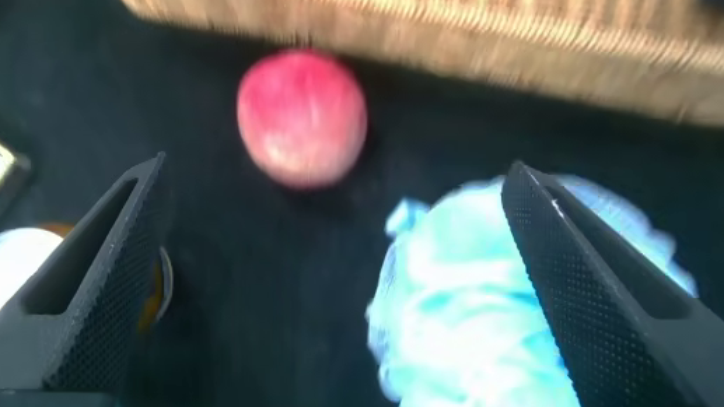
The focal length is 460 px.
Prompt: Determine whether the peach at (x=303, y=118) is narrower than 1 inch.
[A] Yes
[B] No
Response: [B] No

